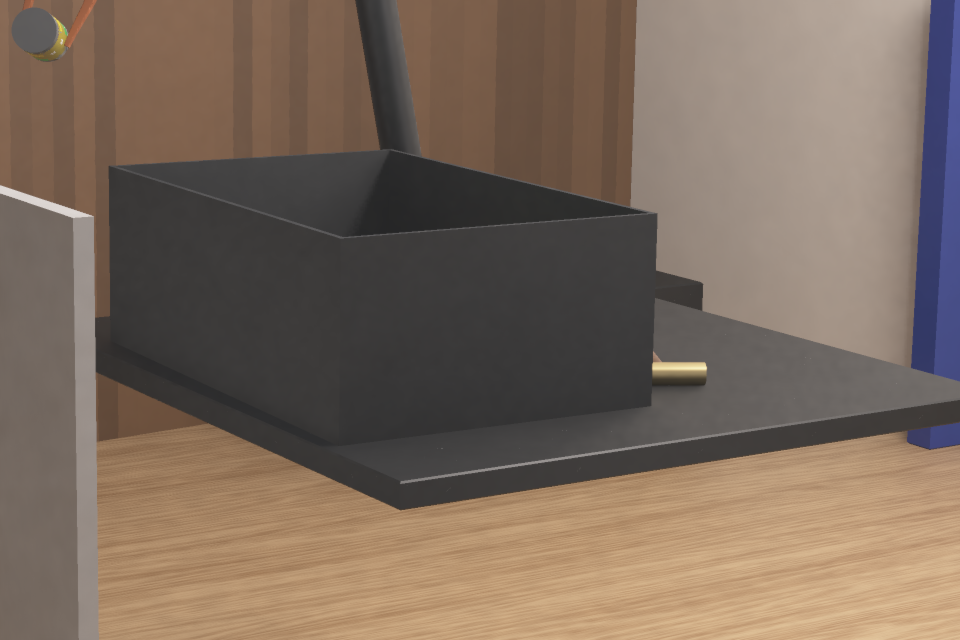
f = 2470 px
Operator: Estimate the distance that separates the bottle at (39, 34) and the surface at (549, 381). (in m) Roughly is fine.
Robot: I get 0.8 m.
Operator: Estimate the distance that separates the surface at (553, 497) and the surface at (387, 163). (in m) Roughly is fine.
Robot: I get 2.1 m.
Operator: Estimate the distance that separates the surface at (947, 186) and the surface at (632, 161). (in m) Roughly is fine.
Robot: I get 1.2 m.
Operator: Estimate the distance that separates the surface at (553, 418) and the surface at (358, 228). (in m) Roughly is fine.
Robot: I get 0.6 m.
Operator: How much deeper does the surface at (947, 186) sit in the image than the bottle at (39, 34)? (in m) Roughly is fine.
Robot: Looks like 2.6 m.
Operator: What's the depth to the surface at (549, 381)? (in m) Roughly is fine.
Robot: Depth: 2.7 m.
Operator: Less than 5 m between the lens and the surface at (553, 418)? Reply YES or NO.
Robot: YES
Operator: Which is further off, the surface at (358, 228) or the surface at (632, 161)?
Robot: The surface at (632, 161), by depth.
